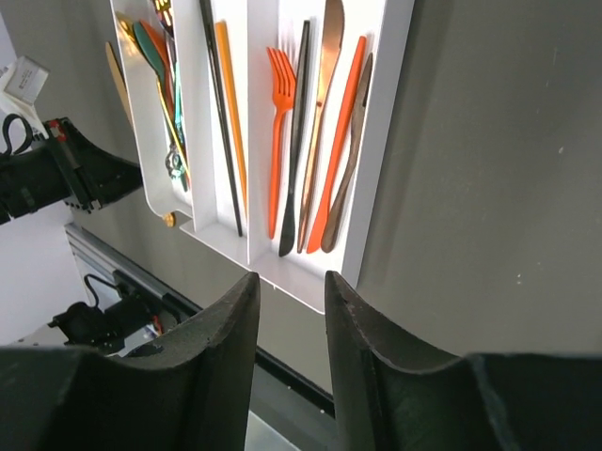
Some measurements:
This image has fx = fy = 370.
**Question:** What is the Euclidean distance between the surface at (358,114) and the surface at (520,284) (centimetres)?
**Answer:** A string stretched from the surface at (358,114) to the surface at (520,284) would measure 15.6 cm.

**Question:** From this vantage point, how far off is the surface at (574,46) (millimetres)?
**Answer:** The surface at (574,46) appears at a camera distance of 175 mm.

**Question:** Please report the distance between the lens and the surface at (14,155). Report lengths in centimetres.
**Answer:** The surface at (14,155) appears at a camera distance of 35.8 cm.

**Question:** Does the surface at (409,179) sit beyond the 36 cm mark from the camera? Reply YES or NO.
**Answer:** NO

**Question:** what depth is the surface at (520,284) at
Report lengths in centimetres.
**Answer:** Seen from the camera, the surface at (520,284) lies at a depth of 23.9 cm.

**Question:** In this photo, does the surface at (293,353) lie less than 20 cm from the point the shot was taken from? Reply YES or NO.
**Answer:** NO

